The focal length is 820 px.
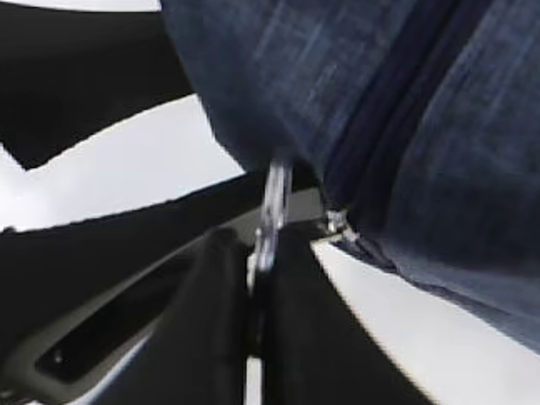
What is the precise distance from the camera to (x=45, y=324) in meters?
0.155

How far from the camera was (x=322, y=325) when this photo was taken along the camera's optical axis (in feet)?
0.299

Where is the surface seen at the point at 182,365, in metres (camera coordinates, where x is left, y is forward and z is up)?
(0.009, 0.084, -0.016)

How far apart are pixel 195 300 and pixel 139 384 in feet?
0.054

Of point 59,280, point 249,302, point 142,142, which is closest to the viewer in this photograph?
point 249,302

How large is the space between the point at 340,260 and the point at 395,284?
0.078 feet

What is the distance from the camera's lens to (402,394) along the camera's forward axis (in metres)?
0.080

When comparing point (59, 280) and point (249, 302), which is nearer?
point (249, 302)

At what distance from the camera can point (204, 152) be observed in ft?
1.164

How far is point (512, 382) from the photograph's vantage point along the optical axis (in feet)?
0.943

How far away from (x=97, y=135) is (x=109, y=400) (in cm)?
31.5

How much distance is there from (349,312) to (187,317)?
0.018 m

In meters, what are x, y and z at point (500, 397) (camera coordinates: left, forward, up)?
(-0.078, 0.288, -0.065)

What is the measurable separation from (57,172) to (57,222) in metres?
0.024

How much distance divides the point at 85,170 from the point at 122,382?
1.016 feet

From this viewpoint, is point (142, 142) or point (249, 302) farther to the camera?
point (142, 142)

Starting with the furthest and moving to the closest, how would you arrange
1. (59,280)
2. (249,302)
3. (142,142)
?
(142,142)
(59,280)
(249,302)

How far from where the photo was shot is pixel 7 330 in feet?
0.509

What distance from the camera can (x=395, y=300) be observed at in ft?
1.009

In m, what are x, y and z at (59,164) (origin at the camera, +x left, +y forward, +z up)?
(0.100, 0.389, 0.018)

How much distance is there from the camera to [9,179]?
0.401 meters

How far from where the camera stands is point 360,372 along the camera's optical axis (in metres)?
0.083
